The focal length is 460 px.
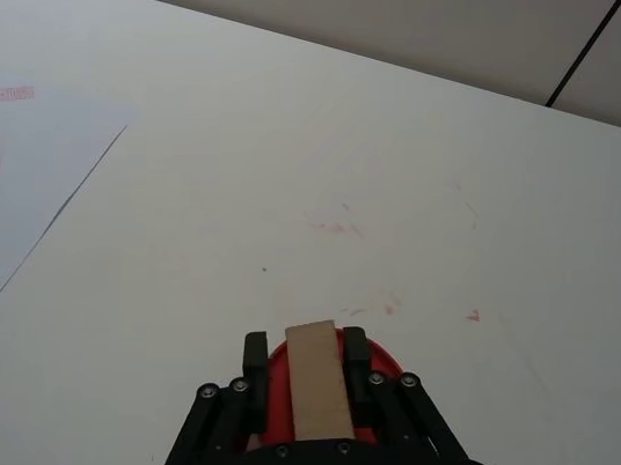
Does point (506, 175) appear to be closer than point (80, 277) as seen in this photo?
No

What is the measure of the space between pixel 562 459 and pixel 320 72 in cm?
28.1

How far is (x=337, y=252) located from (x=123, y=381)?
0.123 meters

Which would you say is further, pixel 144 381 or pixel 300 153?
pixel 300 153

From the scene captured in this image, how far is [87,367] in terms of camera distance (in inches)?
7.67

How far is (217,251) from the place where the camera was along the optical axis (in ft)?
0.776

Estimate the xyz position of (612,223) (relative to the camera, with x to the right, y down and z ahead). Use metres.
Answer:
(0.197, -0.006, 0.301)

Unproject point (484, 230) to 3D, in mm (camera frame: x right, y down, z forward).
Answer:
(105, -1, 278)

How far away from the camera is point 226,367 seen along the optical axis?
0.677 ft

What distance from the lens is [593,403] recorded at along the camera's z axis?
0.232 metres

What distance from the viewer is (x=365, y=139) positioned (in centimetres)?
30.5

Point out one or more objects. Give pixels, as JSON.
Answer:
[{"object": "stamp", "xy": [318, 396]}]

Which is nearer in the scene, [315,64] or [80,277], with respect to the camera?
[80,277]

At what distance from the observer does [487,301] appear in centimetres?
25.1

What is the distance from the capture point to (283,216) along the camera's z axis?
0.256 meters

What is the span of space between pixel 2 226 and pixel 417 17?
1.087 ft

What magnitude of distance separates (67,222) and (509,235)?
251mm

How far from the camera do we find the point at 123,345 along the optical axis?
0.202 m
